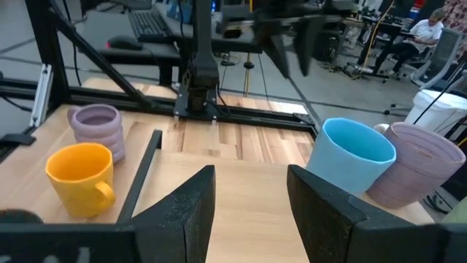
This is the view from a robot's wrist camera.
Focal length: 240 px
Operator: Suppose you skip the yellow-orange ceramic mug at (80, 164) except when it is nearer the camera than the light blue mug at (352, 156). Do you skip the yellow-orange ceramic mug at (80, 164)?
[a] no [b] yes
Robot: b
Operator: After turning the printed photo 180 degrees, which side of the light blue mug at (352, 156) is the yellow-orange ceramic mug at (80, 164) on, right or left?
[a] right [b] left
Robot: a
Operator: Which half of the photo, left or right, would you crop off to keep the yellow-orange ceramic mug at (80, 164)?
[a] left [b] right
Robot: b
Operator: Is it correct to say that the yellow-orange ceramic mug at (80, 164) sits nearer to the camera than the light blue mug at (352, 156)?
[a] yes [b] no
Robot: b
